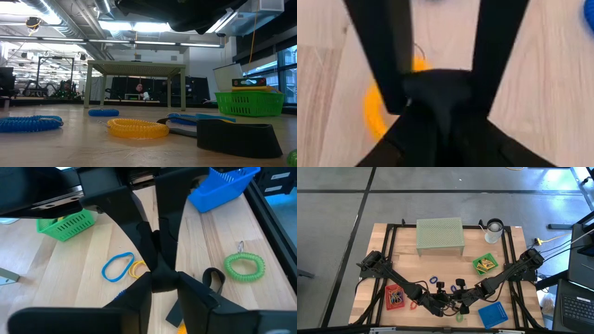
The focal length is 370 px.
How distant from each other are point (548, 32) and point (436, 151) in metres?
0.214

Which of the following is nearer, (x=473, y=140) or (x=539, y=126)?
(x=473, y=140)

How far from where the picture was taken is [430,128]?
0.081m

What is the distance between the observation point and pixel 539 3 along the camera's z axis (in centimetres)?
27.5

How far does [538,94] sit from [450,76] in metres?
0.159

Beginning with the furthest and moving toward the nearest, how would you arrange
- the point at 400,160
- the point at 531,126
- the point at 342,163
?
the point at 531,126, the point at 342,163, the point at 400,160

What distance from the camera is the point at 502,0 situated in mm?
82

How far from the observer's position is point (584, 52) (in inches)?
10.38

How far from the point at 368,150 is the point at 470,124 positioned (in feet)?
0.499

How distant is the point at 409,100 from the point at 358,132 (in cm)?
13.7

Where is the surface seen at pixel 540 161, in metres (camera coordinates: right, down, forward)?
(0.017, 0.014, 0.069)

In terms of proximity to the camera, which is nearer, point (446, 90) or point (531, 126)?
point (446, 90)

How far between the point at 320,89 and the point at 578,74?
172 mm

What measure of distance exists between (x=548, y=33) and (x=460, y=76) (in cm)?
18.2

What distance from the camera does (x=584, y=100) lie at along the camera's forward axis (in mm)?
251

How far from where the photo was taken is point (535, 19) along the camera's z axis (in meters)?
0.269

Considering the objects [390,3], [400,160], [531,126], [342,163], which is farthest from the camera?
[531,126]

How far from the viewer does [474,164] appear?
0.230ft

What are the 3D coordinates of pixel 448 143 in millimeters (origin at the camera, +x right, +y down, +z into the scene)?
(0, 14, 88)

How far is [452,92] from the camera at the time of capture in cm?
9.7

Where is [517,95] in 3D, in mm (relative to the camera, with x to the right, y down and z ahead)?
(46, 7, 247)

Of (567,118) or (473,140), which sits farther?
(567,118)

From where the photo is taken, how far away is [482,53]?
0.088 metres
